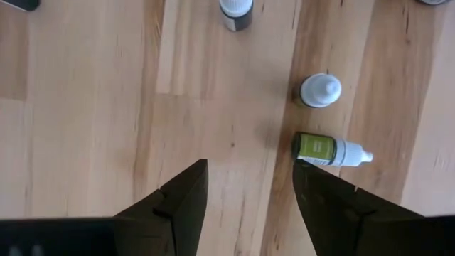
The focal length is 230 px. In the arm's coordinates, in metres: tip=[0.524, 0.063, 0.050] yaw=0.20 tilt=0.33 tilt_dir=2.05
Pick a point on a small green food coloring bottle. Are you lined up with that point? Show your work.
Small green food coloring bottle: pixel (323, 150)
Spot straight below the gripper: (253, 152)
Offset right in the image ≈ 0.042 m
Offset up in the image ≈ 0.005 m
Image right, in the arm's axes = (cos(yaw), sin(yaw)) = (cos(0.20), sin(0.20)) = (0.980, 0.199)
Image up, in the arm's axes = (-sin(yaw), cos(yaw)) = (-0.199, 0.980)
Move = offset right * image right + offset up * image up = 0.042 * (0.980, 0.199) + 0.005 * (-0.199, 0.980) = (0.040, 0.013) m
New position = tip + move = (0.524, 0.063) + (0.040, 0.013) = (0.564, 0.076) m
Distance to move = sqrt(0.040^2 + 0.013^2) = 0.042 m
Lined up (within 0.02 m)? 0.042 >= 0.02, so no
